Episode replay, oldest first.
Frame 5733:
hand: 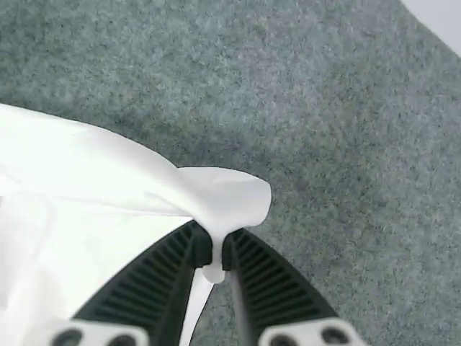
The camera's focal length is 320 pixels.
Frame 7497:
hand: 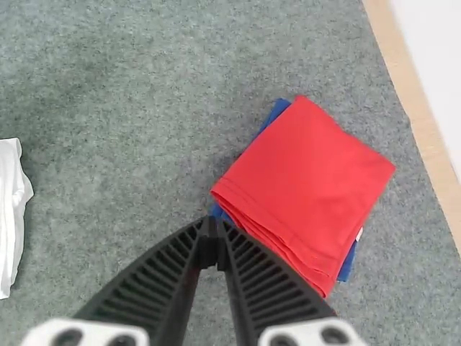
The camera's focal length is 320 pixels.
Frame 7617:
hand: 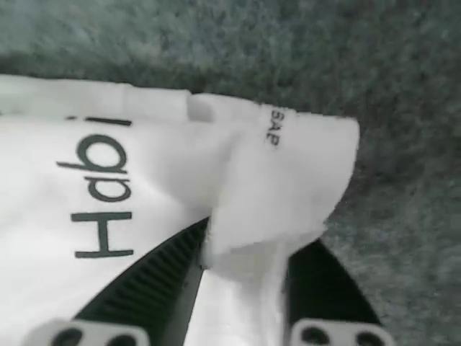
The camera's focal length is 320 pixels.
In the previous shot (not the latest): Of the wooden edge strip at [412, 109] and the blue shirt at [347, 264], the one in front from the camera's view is the blue shirt.
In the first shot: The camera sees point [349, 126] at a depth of 0.26 m.
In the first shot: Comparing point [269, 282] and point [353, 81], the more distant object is point [353, 81].
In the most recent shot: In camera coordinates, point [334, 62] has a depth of 0.09 m.
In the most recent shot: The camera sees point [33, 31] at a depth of 0.09 m.
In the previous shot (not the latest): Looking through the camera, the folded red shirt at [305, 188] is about 0.34 m away.
